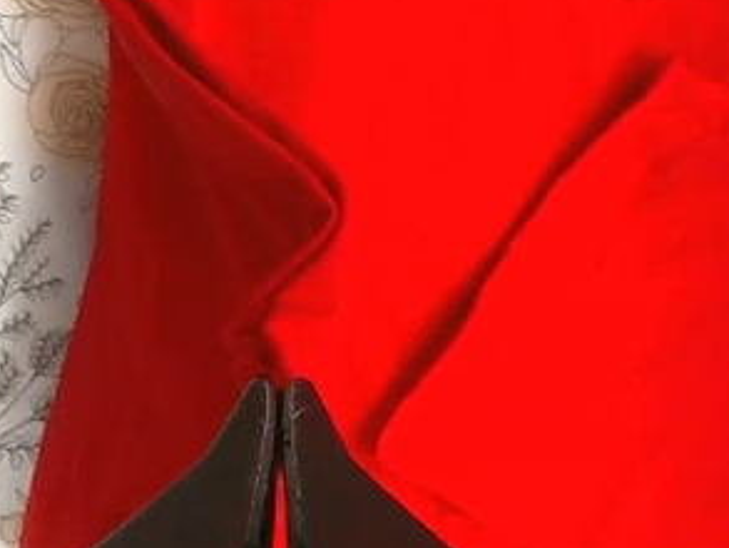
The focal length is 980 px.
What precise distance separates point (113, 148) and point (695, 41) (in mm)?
205

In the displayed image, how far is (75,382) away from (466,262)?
5.05 inches

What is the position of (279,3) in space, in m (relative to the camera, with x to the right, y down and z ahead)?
(-0.024, -0.075, 0.272)

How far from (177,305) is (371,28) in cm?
10.6

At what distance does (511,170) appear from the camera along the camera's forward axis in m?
0.32

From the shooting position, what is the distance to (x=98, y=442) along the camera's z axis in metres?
0.25

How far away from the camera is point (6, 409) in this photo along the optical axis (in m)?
0.26

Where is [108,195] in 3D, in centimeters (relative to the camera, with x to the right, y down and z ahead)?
(-6.4, -2.0, 24.1)

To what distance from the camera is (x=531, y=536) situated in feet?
1.13

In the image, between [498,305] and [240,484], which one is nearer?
[240,484]

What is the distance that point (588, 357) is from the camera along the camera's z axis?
33.8 cm

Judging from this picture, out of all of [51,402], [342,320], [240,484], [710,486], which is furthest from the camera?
[710,486]

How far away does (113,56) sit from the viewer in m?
0.24

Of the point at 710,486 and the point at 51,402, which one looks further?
the point at 710,486

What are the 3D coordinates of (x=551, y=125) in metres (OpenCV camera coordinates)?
(0.059, -0.047, 0.318)

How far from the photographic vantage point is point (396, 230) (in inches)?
11.86

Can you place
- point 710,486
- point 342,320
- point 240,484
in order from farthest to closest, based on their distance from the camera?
point 710,486 → point 342,320 → point 240,484

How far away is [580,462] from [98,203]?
18.9cm

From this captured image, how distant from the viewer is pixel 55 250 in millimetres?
262

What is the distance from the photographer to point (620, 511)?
35.9 centimetres

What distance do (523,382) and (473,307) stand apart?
0.110 feet

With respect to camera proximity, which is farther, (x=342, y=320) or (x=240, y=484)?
(x=342, y=320)

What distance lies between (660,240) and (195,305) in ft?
0.59
